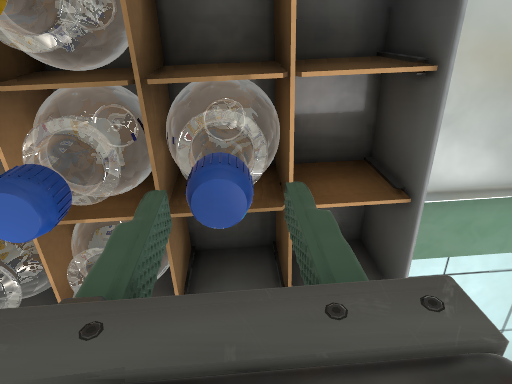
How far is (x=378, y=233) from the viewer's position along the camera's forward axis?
0.339 meters

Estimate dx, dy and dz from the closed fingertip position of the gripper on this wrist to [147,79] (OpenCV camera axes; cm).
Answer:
(-5.6, -7.9, 5.1)

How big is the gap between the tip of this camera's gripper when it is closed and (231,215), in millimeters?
9

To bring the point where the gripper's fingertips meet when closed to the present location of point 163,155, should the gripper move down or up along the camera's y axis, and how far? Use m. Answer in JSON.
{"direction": "up", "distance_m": 0.035}

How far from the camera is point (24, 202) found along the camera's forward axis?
6.23 inches

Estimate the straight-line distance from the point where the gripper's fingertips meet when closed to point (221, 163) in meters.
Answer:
0.021

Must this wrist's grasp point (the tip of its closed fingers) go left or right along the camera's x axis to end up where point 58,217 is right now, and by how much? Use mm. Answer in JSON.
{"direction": "left", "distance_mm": 91}

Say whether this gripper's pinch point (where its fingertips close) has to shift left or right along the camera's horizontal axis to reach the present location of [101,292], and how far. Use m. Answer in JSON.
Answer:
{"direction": "left", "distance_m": 0.030}

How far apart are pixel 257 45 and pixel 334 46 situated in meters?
0.069

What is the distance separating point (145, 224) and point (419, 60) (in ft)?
0.714

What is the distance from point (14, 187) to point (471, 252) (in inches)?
18.65

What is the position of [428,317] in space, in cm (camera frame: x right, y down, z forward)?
(3.5, 2.5, 6.7)

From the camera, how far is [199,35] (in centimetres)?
28.5

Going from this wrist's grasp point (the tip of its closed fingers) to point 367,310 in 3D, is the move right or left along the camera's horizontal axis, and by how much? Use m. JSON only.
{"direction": "right", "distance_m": 0.037}

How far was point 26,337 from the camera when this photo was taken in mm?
66

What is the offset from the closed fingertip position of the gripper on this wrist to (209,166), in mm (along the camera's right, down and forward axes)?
(-9, -19, 4)

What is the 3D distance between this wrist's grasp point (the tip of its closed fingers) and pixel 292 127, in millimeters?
97

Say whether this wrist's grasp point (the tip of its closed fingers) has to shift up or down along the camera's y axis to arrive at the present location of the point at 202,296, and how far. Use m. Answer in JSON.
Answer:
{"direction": "down", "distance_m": 0.018}

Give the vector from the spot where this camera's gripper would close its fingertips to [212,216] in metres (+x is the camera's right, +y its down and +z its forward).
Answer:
(-0.008, 0.007, 0.006)

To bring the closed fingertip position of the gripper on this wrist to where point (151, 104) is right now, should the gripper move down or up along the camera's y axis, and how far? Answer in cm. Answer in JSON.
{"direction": "up", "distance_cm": 6.9}
